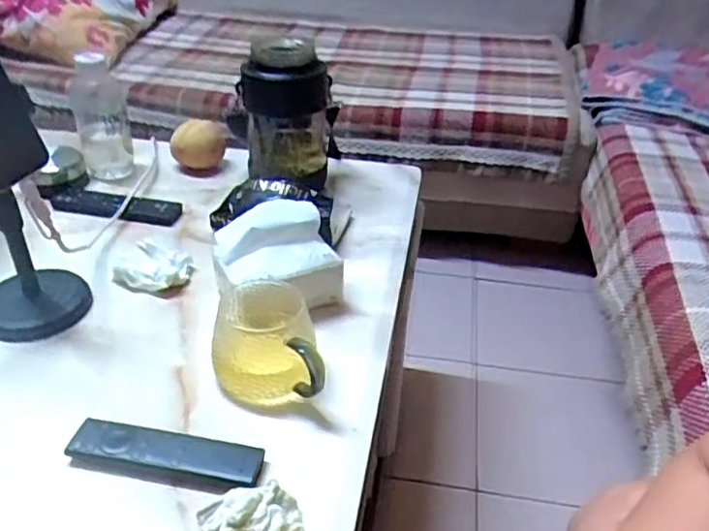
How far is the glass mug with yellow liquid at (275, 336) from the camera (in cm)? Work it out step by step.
Edge pixels: (267, 279), (267, 408)
Physical size parallel to the image plane ~ 12.0 cm
Size in pixels = 408 - 279 = 129 px
Focal length ~ 640 px
Depth = focal length * physical size / size in pixels = 640 * 12.0 / 129 = 59.5 cm
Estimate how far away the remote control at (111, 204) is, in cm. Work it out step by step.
Edge pixels: (51, 197), (181, 215)
Physical size parallel to the image plane ~ 17.3 cm
Size in pixels = sqrt((181 - 51)**2 + (215 - 197)**2) = 131 px
Depth = focal length * physical size / size in pixels = 640 * 17.3 / 131 = 84.5 cm
